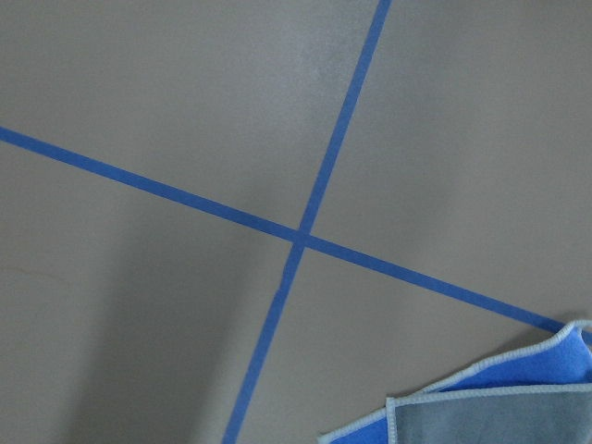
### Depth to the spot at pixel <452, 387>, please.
Around 33.5 centimeters.

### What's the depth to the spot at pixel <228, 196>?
Looks like 34.0 centimeters.

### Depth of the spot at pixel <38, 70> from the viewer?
34.1 centimeters.

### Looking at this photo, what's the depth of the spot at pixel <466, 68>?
Roughly 36.6 centimeters from the viewpoint.

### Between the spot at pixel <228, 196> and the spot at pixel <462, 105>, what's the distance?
21.0 centimeters

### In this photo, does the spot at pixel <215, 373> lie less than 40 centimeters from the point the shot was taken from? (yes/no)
yes

